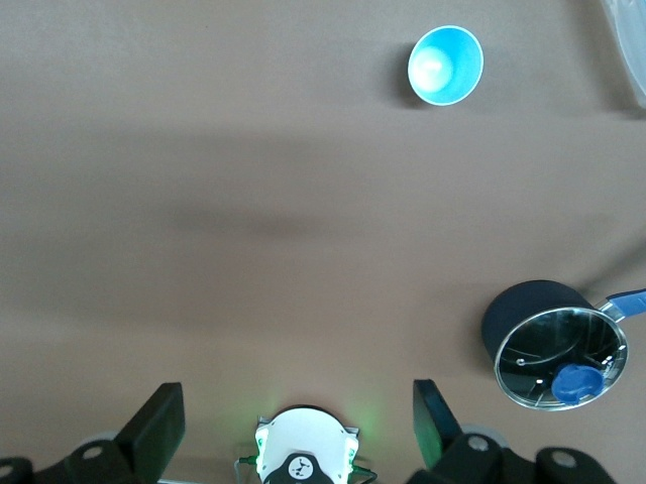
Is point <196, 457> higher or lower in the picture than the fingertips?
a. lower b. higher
a.
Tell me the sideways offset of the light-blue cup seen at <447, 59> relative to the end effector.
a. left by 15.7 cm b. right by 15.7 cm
b.
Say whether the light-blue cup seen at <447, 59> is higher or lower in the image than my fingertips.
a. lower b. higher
b.
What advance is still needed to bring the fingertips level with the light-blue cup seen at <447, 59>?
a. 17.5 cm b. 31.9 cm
b.
